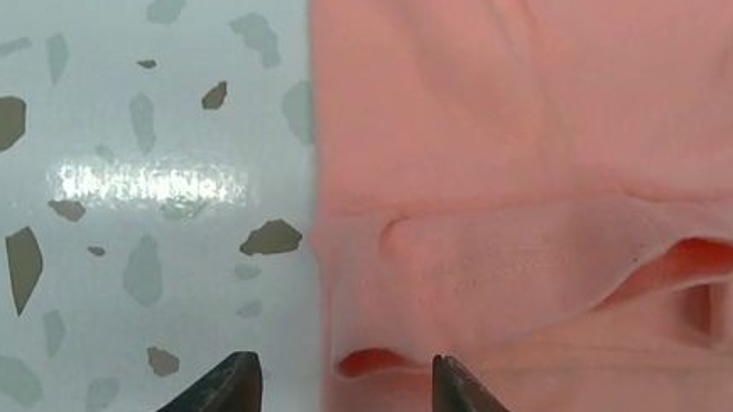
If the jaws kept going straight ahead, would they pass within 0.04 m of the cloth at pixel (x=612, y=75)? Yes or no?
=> No.
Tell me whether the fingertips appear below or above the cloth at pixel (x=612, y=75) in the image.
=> Below.
